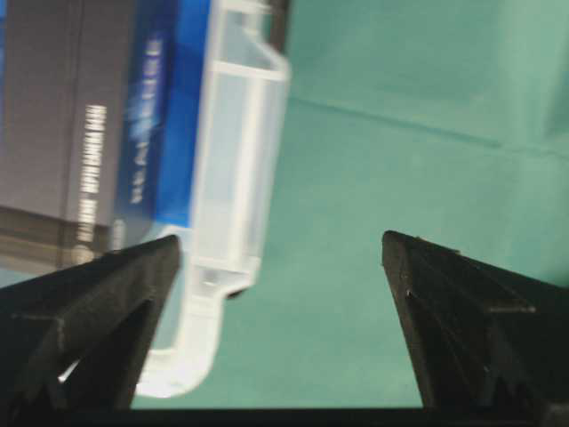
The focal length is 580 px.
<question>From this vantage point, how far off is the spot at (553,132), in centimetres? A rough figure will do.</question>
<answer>36 centimetres</answer>
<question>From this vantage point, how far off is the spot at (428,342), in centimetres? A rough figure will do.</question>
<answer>13 centimetres</answer>
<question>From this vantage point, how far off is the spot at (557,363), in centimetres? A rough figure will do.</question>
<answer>8 centimetres</answer>
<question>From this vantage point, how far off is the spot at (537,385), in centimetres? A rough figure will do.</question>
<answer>8 centimetres</answer>
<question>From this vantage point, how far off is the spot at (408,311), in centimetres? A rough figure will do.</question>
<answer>14 centimetres</answer>
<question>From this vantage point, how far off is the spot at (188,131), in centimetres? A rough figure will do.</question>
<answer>33 centimetres</answer>
